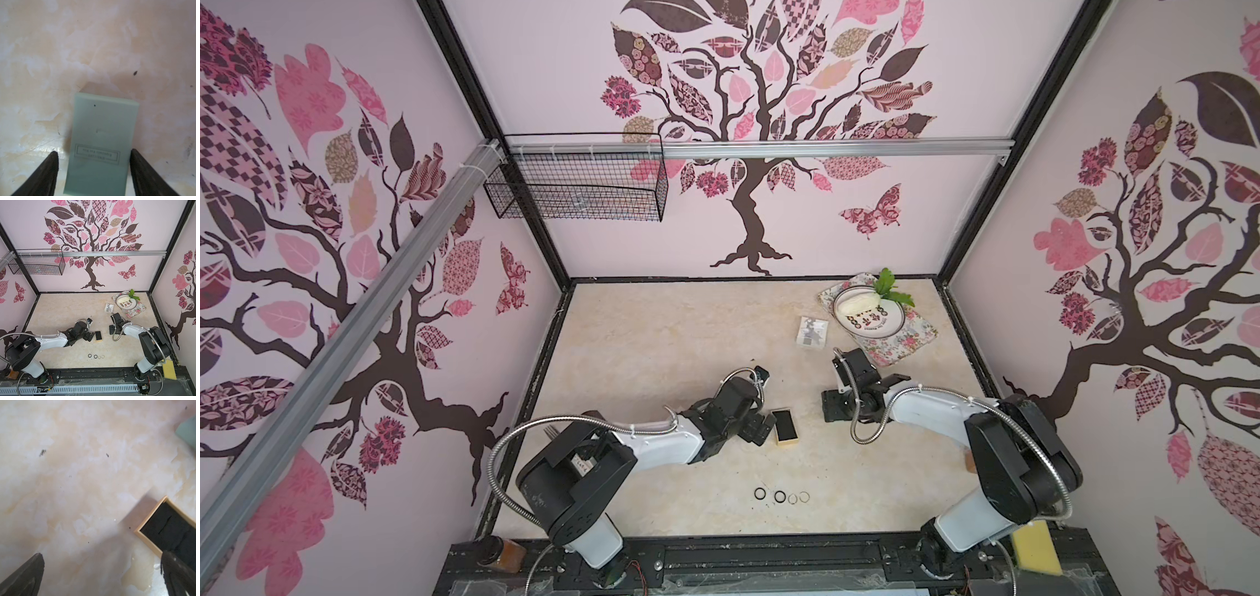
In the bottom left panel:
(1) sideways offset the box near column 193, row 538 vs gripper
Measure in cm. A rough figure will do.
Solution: 9 centimetres right
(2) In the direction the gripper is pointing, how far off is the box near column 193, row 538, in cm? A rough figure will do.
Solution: Approx. 3 centimetres
